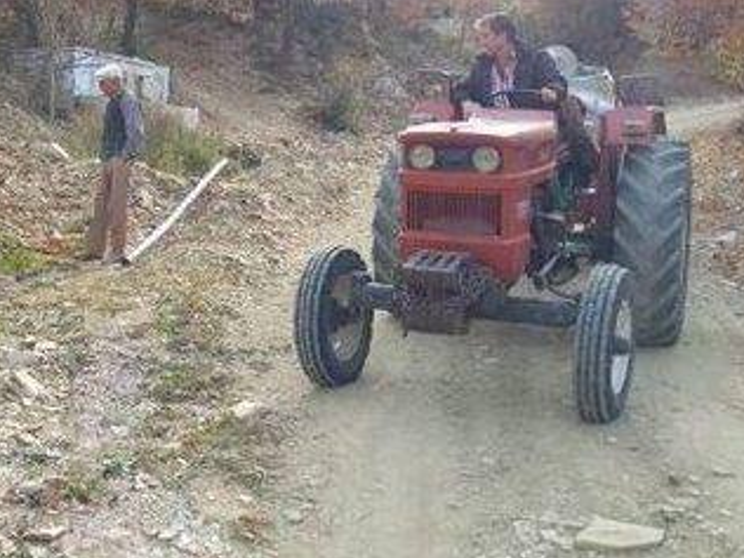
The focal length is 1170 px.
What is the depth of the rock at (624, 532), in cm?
454.3
